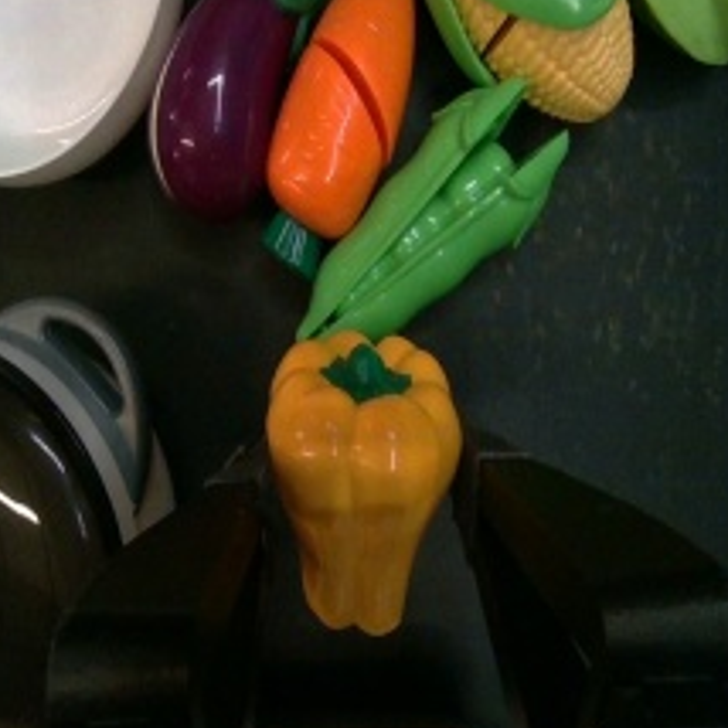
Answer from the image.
I'd like the distance from the camera to the surface at (x=685, y=692). Answer in inches. Answer in a sentence.
=> I'd say 2.8in.
Out of the surface at (x=654, y=18) and the surface at (x=678, y=216), which one is the farther away? Tell me briefly.
=> Farther: the surface at (x=678, y=216)
Give me the range from the camera to the surface at (x=147, y=651). Answer in inches. Tell me briefly.
=> Somewhere near 2.7in.
what is distance of the surface at (x=539, y=341) to the camera
Answer in inches. Answer in a sentence.
=> Its depth is about 7.9in.
How far from the camera would you say the surface at (x=688, y=318) is (inches)? Tell me briefly.
=> Estimated at 7.8in.
Where along the depth axis is the surface at (x=559, y=399), counting from the camera (inches)? Answer in a sentence.
=> The surface at (x=559, y=399) sits about 8.0in away.
What is the Euclidean distance between the surface at (x=147, y=651) and the surface at (x=685, y=692) (inches)? Tell me briefly.
=> Estimated: 2.8in.
